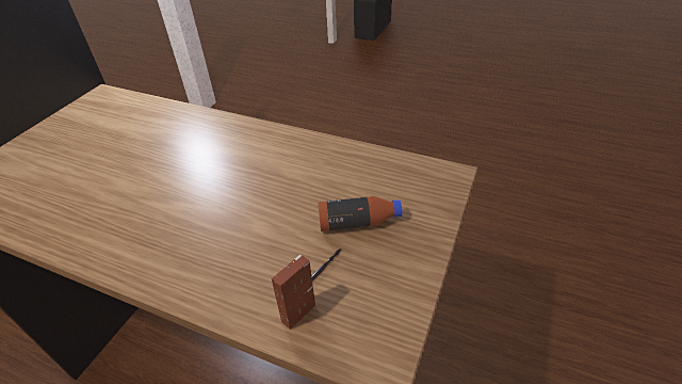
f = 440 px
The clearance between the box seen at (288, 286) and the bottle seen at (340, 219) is 12.7 centimetres.
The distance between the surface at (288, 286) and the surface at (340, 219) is 19.8 centimetres.
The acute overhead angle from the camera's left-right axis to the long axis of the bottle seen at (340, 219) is 7 deg.
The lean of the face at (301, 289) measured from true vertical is 0 deg.
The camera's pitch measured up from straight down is 47 deg.
